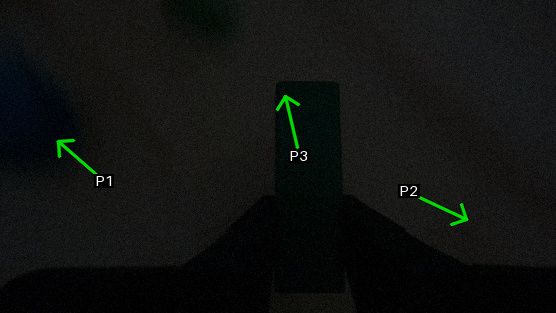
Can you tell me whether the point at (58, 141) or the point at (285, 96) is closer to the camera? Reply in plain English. That's the point at (285, 96).
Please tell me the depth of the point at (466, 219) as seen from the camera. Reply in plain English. The camera is 0.145 m from the point at (466, 219).
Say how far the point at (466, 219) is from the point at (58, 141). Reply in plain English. 0.196 m
